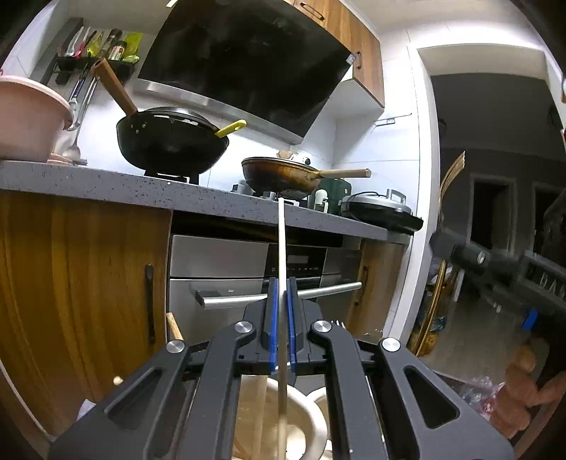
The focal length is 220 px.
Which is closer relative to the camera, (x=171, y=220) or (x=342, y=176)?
(x=171, y=220)

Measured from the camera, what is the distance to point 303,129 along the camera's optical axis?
1.071 m

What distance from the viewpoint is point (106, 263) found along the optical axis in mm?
261

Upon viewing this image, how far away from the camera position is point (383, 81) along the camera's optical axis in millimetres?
1045

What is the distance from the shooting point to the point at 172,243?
1.088 ft

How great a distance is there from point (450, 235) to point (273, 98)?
3.338ft

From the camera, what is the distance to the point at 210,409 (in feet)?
0.135

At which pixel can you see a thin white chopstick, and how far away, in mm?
[281,241], 151 mm

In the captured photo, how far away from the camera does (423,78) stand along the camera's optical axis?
0.833 m

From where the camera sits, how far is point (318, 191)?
1103 mm

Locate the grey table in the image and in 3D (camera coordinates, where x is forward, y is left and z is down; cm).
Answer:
(106, 184), at (22.8, 24.4, -6.7)

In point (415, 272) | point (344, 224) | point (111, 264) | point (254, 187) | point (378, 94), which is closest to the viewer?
point (111, 264)

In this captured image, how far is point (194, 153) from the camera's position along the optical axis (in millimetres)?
511

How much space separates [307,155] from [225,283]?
3.433ft

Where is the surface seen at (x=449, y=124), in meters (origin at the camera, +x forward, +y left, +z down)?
(2.234, -2.544, -1.621)

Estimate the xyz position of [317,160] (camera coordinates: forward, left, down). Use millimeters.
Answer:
(1307, -234, -448)

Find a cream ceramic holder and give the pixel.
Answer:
(301, 421)

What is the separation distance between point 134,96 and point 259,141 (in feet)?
2.184

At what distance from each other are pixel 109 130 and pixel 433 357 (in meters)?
2.261

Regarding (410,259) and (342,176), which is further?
(410,259)
